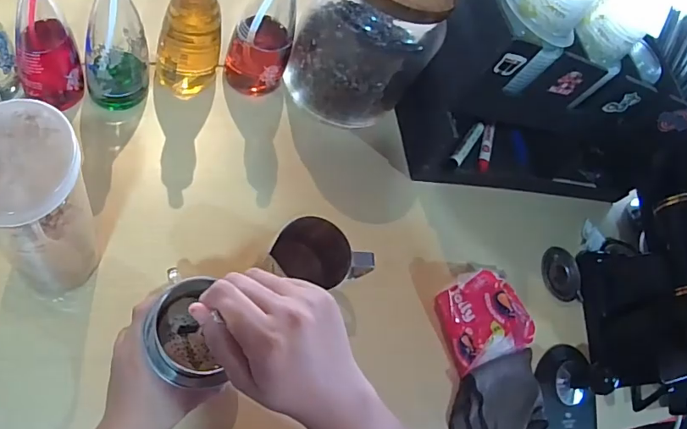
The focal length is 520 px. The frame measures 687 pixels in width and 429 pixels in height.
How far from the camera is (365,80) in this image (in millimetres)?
569

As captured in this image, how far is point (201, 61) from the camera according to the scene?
21.35 inches

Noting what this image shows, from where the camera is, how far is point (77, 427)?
0.40 meters

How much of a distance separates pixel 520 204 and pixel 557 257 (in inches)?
3.55

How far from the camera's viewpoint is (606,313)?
2.152 ft

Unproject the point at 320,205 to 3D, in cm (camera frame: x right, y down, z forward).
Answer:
(-2.6, -0.9, 58.1)

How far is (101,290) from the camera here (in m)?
0.46

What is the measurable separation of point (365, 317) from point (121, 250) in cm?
26.6

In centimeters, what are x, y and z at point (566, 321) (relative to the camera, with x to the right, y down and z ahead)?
(31.6, 13.1, 66.6)

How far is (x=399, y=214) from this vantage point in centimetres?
61.7

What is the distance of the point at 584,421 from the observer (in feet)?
2.02

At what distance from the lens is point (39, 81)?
460 millimetres

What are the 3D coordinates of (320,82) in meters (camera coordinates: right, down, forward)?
(-0.020, -0.147, 0.570)

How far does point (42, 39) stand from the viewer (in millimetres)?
457
